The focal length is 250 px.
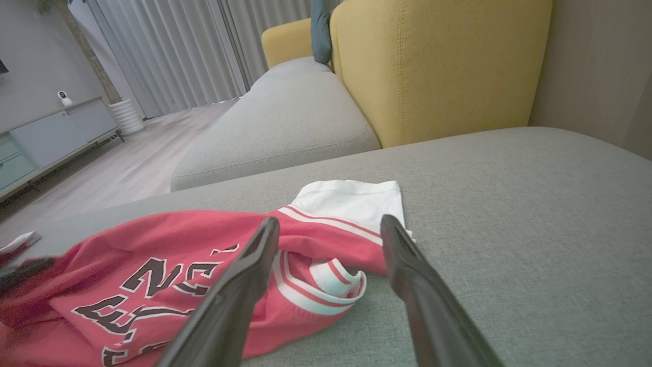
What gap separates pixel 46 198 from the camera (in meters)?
1.740

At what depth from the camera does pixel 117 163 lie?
205.5 cm

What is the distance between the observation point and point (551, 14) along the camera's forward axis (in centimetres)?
43.2

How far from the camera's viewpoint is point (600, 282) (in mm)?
175

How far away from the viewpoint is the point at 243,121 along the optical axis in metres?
0.793

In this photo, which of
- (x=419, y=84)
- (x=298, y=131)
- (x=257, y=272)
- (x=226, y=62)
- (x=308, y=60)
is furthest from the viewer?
(x=226, y=62)

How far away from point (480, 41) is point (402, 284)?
53.7 cm

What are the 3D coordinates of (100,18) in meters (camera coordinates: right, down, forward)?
(-2.809, -2.316, 2.930)

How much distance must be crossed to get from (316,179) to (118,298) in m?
0.264

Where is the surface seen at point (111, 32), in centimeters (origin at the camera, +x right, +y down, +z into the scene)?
(-272.7, -217.8, 302.8)

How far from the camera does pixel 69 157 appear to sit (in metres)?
2.064

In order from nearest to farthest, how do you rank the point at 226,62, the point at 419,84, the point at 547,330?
the point at 547,330, the point at 419,84, the point at 226,62

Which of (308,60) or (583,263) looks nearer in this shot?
(583,263)

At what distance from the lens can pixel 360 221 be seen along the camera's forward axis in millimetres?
251

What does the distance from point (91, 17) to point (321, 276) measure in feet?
14.957

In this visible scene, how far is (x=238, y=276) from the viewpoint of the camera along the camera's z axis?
7.8cm

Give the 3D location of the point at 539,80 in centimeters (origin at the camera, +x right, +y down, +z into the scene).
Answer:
(43.5, -25.2, 49.4)

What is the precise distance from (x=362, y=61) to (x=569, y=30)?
1.505 ft

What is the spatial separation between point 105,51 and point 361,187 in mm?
4358

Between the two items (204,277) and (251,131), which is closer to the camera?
(204,277)

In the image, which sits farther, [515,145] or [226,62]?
[226,62]

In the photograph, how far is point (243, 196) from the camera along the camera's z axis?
14.77 inches

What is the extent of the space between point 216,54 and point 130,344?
12.859 ft
